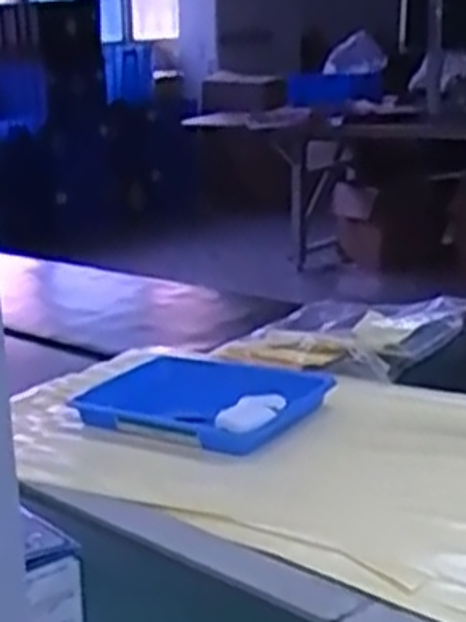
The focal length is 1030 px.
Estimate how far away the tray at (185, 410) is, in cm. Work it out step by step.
Edge pixels: (70, 404), (334, 379)
Physical size ≈ 26.3 cm
Size in the image = √((334 - 70)² + (404 - 379)²) = 265 px
Depth = focal length · physical size / size in the image = 1030 · 26.3 / 265 = 102.2 cm
